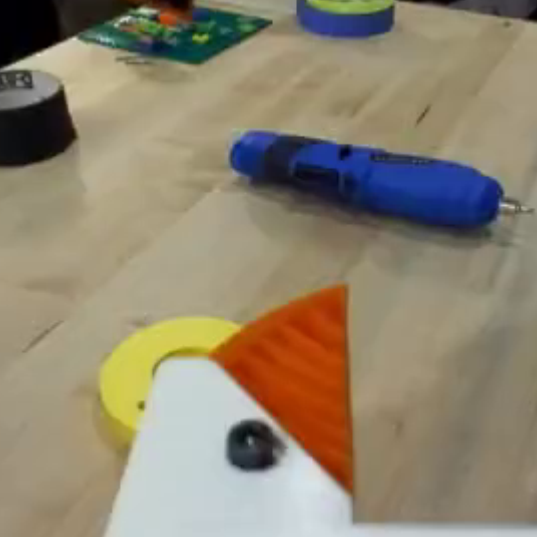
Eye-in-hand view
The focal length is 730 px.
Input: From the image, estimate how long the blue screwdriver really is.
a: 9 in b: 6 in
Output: a
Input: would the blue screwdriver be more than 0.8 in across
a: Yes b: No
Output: a
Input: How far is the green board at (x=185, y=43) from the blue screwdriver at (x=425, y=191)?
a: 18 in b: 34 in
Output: a
